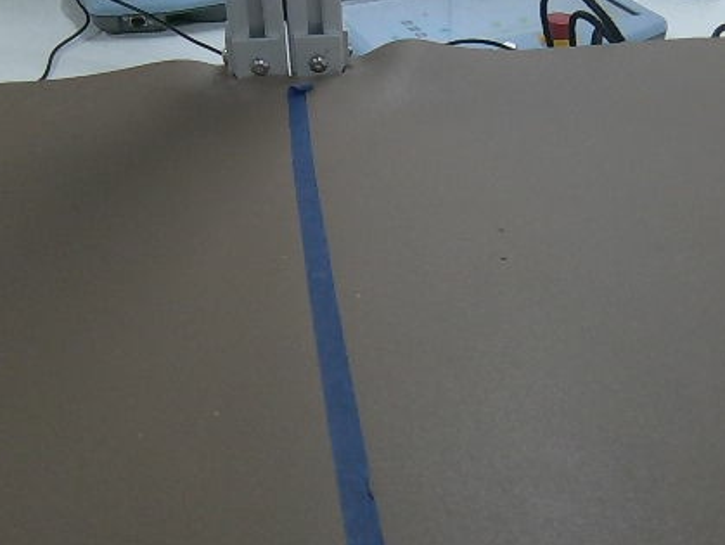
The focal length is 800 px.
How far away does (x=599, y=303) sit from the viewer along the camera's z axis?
30.2 cm

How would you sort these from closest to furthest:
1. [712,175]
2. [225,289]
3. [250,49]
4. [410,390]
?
[410,390] → [225,289] → [712,175] → [250,49]

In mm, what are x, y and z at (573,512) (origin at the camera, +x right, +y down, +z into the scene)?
(61, 69, 228)

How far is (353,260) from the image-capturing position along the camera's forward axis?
329mm

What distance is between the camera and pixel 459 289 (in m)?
0.312

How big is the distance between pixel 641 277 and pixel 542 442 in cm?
9.8

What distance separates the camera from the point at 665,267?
12.55 inches

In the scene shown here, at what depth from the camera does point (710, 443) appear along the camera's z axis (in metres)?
0.245

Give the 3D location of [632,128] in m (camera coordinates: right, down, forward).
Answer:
(0.141, -0.075, 0.413)

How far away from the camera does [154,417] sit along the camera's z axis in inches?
10.45

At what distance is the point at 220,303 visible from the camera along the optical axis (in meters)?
0.310

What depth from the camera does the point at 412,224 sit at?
349mm

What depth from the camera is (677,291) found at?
30.5cm

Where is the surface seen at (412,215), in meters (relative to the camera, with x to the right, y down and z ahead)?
(0.022, -0.025, 0.355)

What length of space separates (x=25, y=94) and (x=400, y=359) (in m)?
0.304

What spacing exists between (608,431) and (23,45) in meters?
0.737

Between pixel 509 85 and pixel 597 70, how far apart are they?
0.060 metres

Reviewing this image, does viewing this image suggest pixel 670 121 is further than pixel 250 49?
No

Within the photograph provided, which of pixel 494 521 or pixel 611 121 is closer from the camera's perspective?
pixel 494 521

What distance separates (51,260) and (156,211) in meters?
0.050

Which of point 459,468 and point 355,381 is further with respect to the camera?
point 355,381

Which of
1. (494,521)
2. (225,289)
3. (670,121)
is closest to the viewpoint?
(494,521)

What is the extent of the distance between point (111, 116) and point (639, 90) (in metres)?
0.294
